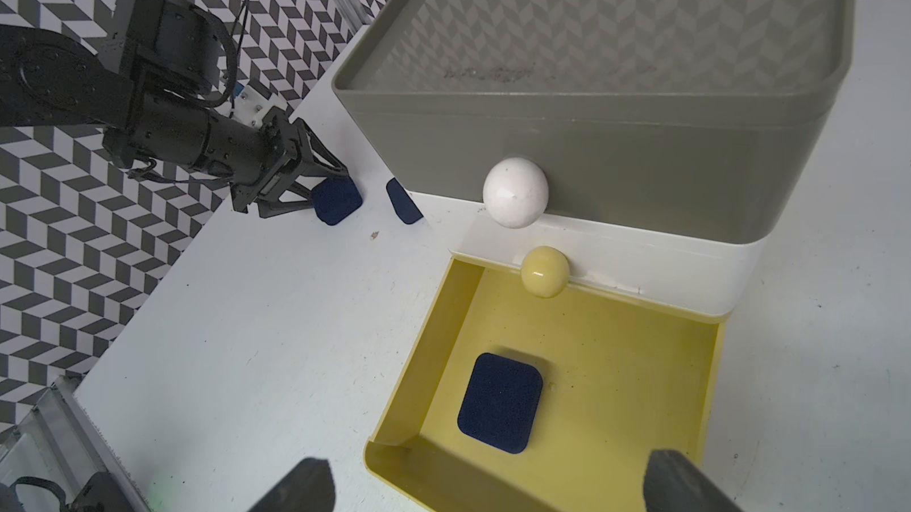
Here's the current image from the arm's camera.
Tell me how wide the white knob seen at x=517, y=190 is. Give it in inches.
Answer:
1.1 in.
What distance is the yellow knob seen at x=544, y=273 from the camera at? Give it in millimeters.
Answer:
213 mm.
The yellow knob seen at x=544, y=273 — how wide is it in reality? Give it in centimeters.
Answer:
2.7 cm.
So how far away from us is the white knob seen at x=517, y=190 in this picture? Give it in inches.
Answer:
6.2 in.
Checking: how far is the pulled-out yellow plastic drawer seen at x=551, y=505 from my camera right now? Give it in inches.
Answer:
9.9 in.
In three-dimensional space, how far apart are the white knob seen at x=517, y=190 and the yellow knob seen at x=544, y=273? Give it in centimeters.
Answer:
6.9 cm.
